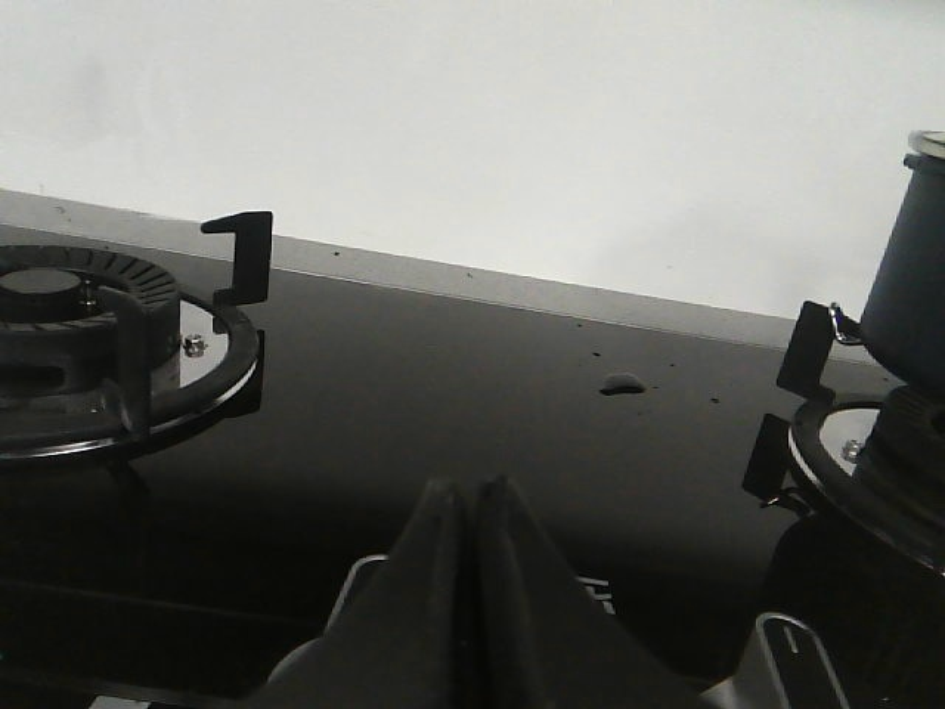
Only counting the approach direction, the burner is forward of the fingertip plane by 207 mm.
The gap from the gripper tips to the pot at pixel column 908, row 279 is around 256 mm.
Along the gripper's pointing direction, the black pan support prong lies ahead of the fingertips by 276 mm.
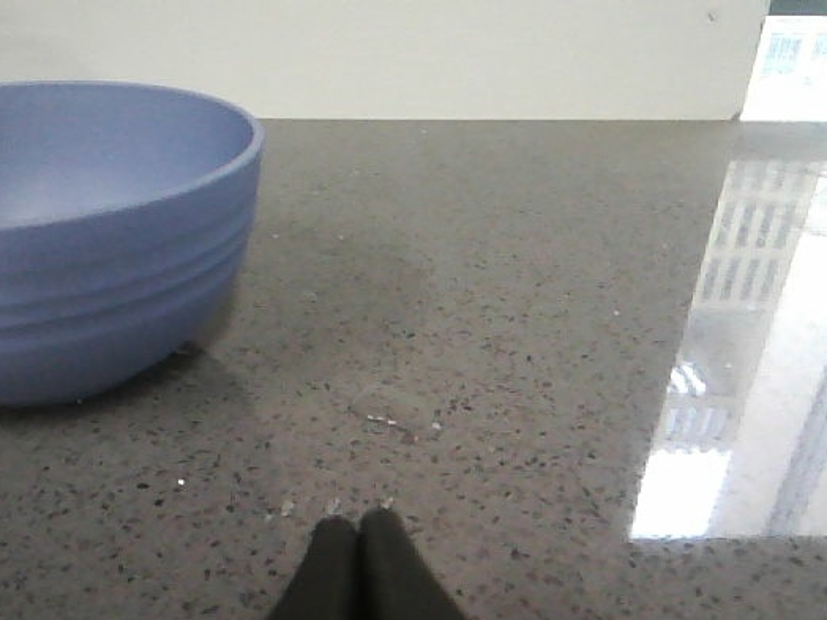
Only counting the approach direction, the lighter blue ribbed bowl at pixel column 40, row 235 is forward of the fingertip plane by 76 mm.
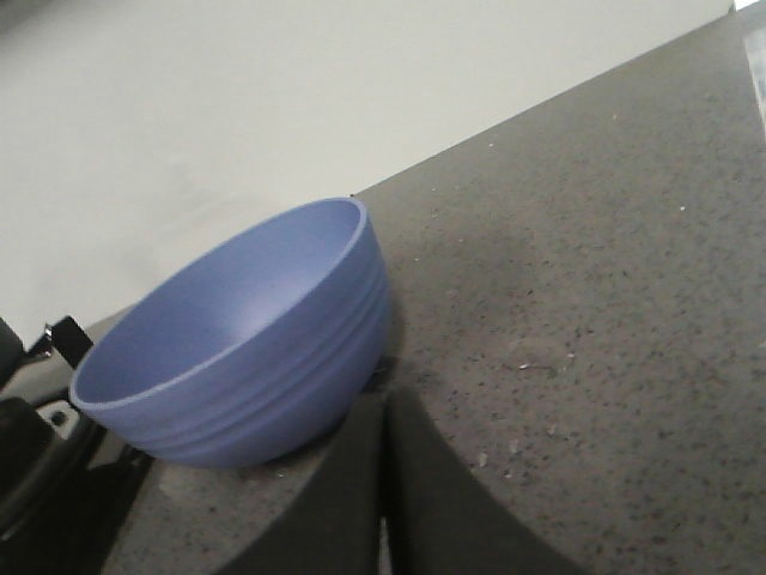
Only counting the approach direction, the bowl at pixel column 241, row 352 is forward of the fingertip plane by 79 mm.
